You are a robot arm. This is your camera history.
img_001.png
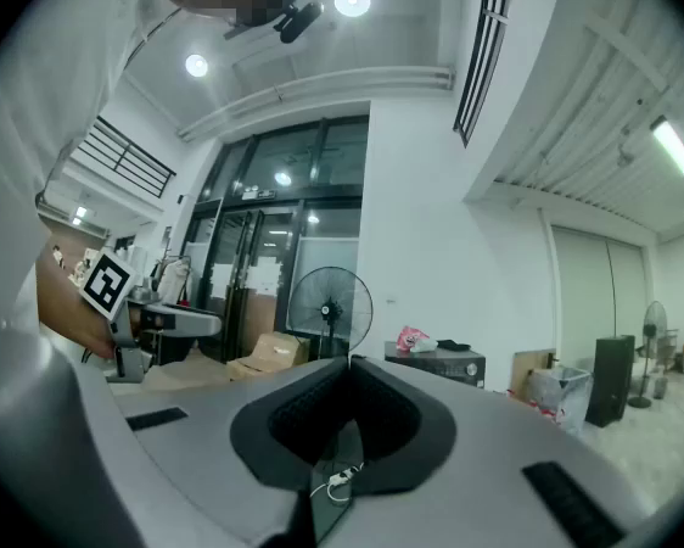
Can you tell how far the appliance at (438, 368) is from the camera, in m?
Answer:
About 0.89 meters
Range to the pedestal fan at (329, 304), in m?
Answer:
About 1.66 meters
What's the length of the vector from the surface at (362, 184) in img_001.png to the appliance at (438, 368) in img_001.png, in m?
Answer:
About 2.33 meters
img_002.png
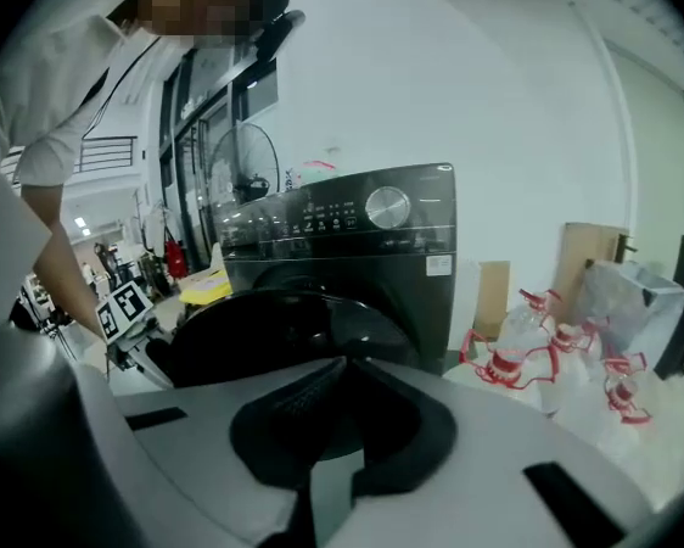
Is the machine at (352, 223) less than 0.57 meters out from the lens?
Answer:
Yes
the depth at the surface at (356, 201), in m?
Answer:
About 0.27 meters
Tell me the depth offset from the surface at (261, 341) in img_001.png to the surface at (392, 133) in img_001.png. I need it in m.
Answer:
About 0.32 meters
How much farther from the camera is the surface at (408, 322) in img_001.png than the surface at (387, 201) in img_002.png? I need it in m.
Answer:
1.48 meters
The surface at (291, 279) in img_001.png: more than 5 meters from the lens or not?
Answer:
No
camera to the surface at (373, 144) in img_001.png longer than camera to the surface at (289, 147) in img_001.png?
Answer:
No
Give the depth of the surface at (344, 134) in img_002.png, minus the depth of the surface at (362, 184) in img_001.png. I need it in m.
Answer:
-1.44 meters
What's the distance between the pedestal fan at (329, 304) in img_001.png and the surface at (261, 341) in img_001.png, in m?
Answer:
About 0.90 meters
